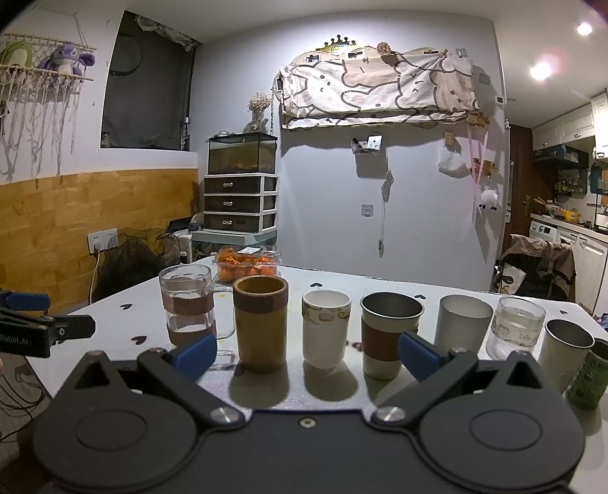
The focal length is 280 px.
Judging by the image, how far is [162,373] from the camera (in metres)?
0.07

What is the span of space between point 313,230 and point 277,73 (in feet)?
2.93

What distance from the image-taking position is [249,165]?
1.27m

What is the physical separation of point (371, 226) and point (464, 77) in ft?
2.85

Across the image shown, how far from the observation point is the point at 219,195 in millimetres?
1309

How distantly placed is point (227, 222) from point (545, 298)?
1625mm

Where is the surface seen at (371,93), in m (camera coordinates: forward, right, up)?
(1.125, 0.286, 0.791)

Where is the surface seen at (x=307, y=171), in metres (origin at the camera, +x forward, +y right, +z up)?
(1.371, -0.015, 0.460)

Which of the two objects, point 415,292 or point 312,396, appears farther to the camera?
point 415,292

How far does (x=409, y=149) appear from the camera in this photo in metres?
1.17

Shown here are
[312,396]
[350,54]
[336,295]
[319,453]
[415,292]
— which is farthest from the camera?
[350,54]

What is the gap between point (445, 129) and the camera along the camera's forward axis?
107.9cm

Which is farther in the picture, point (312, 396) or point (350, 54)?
point (350, 54)

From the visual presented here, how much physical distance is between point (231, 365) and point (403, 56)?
55.81 inches

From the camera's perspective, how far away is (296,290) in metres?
0.67

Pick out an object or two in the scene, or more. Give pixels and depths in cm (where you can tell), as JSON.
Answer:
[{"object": "white paper cup", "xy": [326, 333], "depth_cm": 35.3}, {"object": "green can", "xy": [591, 374]}, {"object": "brown sleeve", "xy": [390, 334], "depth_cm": 32.5}, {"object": "brown cylinder cup", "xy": [260, 323], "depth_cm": 34.1}, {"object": "frosted grey cup", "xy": [464, 325], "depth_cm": 29.9}, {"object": "ribbed glass", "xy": [516, 331]}]

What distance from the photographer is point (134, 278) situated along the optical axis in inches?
39.26

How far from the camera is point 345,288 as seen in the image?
684 millimetres
